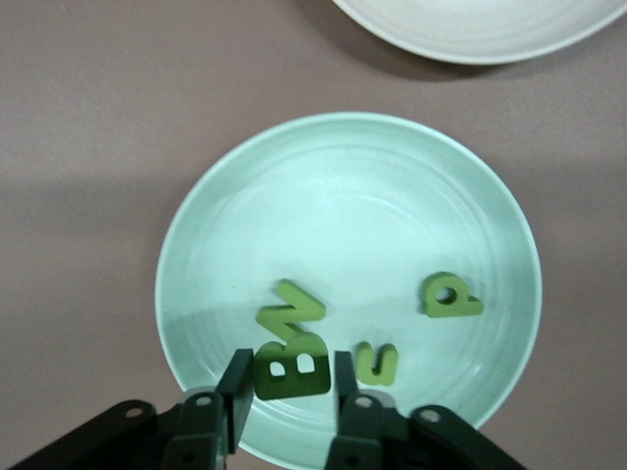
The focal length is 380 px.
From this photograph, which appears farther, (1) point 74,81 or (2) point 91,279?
(2) point 91,279

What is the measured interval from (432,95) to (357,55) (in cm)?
4.4

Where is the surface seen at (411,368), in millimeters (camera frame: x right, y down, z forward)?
(57, 77, 226)

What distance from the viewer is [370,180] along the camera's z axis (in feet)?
0.66

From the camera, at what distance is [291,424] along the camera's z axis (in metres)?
0.22

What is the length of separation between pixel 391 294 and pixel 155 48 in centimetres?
18.2

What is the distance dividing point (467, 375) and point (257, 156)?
17.0 cm

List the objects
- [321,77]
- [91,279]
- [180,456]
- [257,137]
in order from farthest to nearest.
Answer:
[91,279] > [321,77] > [257,137] > [180,456]

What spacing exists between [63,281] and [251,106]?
0.488ft

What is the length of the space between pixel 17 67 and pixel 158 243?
0.374ft

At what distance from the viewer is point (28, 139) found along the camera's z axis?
203mm

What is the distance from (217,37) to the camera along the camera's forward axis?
19.2 cm

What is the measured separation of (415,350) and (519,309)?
0.06 m

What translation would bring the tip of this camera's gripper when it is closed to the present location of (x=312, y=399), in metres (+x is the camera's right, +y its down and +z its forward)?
(0.008, 0.032, 0.060)

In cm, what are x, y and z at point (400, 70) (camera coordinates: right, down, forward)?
(4.3, -8.8, 19.6)

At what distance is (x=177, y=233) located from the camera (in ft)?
0.61

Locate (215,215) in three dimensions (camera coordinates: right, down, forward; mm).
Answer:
(-52, -12, 195)

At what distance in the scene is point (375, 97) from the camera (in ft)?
0.65

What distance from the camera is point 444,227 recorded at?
0.679ft

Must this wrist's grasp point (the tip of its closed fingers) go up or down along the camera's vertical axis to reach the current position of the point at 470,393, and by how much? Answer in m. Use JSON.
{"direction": "down", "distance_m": 0.026}

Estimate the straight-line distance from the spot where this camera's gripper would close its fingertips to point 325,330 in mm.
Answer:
60

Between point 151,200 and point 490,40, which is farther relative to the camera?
point 151,200

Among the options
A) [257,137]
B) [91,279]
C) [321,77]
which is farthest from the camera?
[91,279]

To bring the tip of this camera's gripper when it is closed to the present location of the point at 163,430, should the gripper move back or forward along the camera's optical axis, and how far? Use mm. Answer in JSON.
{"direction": "back", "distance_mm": 52}

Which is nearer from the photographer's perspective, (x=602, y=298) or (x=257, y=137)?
(x=257, y=137)

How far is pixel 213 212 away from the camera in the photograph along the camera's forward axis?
0.19 metres

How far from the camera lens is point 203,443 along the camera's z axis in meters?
0.09
